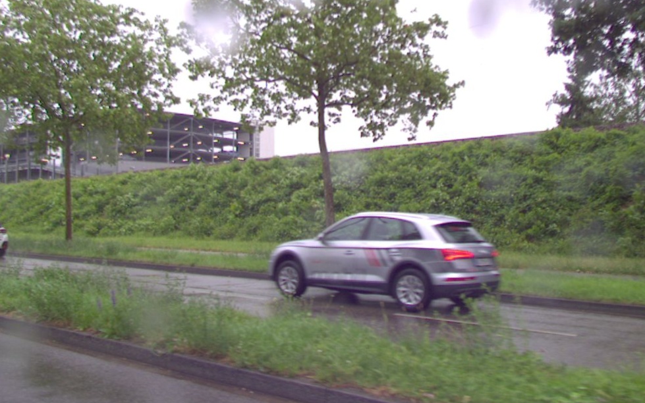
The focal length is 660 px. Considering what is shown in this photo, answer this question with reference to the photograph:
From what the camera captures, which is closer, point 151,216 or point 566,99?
point 151,216

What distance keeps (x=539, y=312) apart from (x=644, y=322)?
5.46ft

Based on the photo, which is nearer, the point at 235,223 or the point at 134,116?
the point at 134,116

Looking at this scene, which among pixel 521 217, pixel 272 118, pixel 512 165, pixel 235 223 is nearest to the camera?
pixel 272 118

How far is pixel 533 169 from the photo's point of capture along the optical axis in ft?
101

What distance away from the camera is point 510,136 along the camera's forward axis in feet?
120

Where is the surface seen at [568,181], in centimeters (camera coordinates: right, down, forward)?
(1070, -84, 2852)

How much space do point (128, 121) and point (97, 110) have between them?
1.17 meters

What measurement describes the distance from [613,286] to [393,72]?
8.08 meters

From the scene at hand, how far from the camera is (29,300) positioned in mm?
8802

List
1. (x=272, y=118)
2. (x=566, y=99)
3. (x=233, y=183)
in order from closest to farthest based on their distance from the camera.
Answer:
1. (x=272, y=118)
2. (x=233, y=183)
3. (x=566, y=99)

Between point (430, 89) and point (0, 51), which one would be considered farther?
point (0, 51)

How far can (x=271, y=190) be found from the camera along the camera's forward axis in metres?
40.1

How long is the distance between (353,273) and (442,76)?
8111mm

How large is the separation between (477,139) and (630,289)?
27.1 meters

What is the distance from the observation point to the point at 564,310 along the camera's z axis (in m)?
11.5

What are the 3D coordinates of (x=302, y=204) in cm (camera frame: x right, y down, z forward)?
(-112, 16, 3672)

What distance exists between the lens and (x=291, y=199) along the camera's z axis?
38.8 m

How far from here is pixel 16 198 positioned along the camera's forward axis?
6905 cm

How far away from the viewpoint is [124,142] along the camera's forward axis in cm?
2613

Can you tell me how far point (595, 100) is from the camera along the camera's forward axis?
188ft

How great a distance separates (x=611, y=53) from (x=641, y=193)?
7502 mm

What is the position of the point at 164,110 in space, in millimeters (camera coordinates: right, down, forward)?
(-7142, -3991, 29786)
